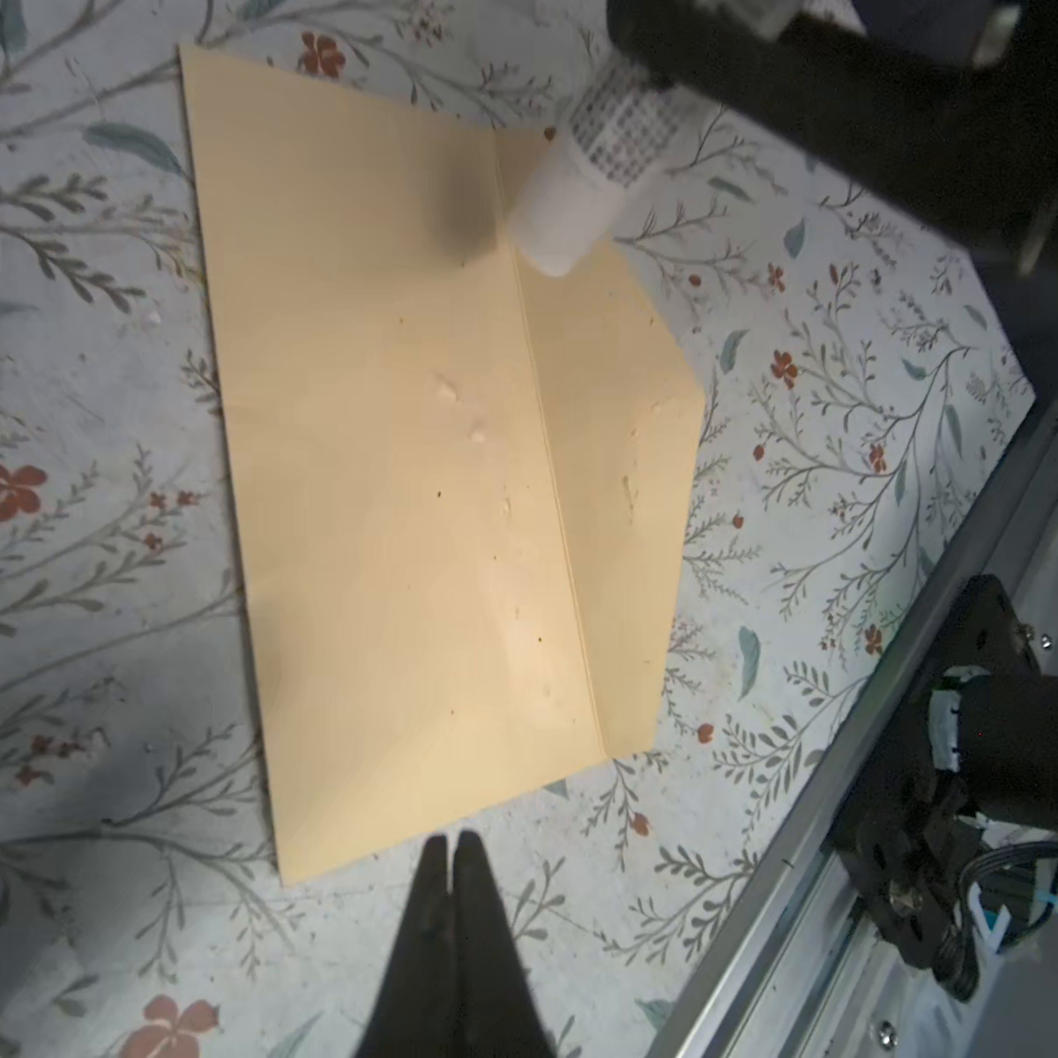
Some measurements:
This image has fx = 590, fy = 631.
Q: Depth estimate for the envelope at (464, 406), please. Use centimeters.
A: Close to 19cm.
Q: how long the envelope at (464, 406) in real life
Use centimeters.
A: Estimated 22cm.
